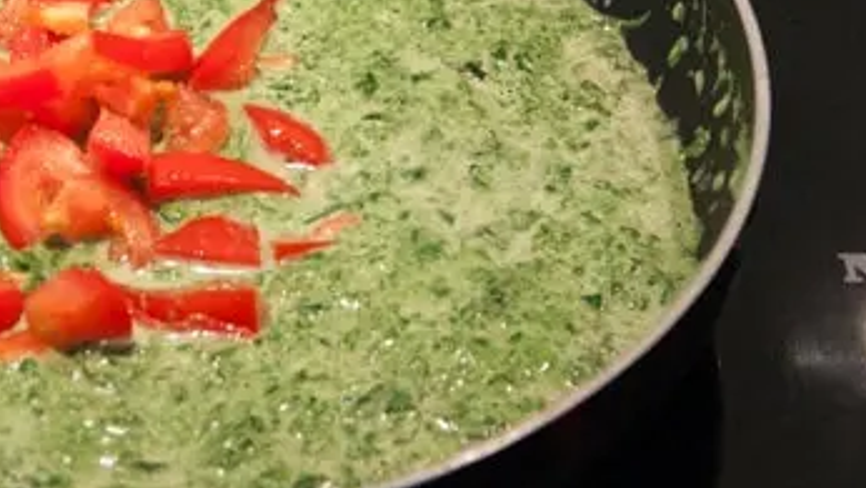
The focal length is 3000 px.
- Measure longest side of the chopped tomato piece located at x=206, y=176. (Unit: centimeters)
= 3.1
